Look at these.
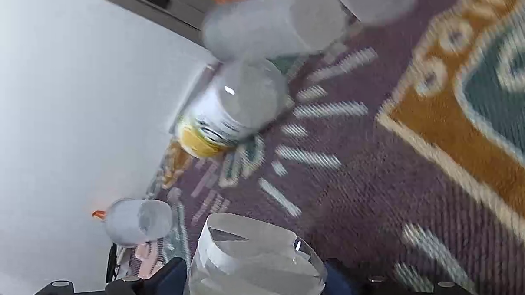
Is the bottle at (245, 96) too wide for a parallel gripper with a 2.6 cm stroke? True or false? True
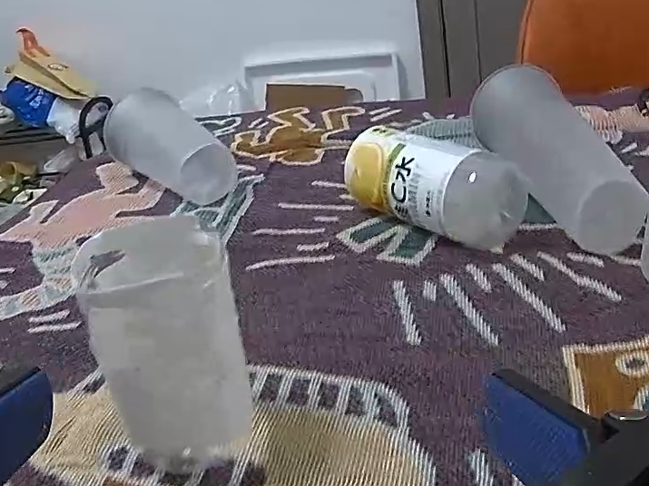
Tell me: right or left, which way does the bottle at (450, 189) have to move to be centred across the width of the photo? left
